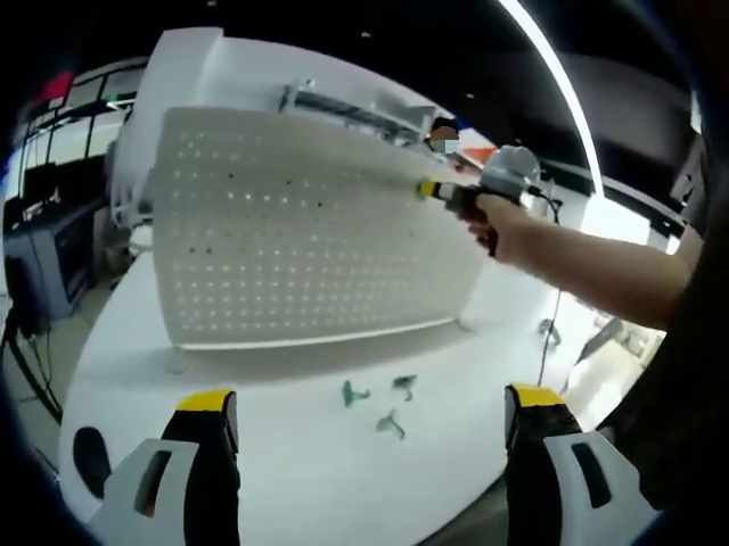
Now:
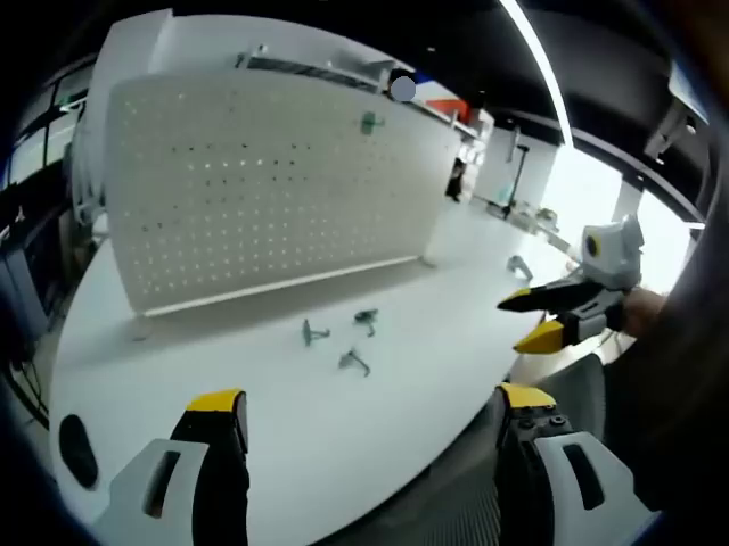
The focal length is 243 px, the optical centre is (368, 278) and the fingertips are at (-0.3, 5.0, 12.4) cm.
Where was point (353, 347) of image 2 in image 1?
[391, 412]
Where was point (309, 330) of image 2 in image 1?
[350, 390]
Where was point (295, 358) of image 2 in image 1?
[333, 417]
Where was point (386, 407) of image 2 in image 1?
[418, 470]
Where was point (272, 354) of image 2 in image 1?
[311, 410]
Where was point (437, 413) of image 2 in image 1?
[465, 475]
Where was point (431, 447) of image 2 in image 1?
[456, 504]
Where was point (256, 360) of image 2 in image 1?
[295, 413]
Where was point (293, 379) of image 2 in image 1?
[331, 437]
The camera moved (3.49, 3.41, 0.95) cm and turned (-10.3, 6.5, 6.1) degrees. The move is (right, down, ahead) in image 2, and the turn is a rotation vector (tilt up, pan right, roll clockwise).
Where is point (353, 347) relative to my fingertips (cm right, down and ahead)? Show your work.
In image 1: (391, 412)
Lens distortion: too large to triangulate
Estimated depth ≈ 35.2 cm
Right of the camera ≈ -2.2 cm
Down from the camera ≈ 10.4 cm
Offset = (right, down, depth) - fingertips = (-2.2, 10.4, 35.2) - (-0.3, 5.0, 12.4) = (-1.9, 5.4, 22.8) cm
Would the fingertips close on that exact spot? no
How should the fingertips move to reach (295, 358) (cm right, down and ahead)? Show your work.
In image 1: (333, 417)
Lens distortion: too large to triangulate
Estimated depth ≈ 31.1 cm
Right of the camera ≈ -10.0 cm
Down from the camera ≈ 11.1 cm
Offset = (right, down, depth) - fingertips = (-10.0, 11.1, 31.1) - (-0.3, 5.0, 12.4) = (-9.7, 6.1, 18.7) cm
Would the fingertips close on that exact spot? no
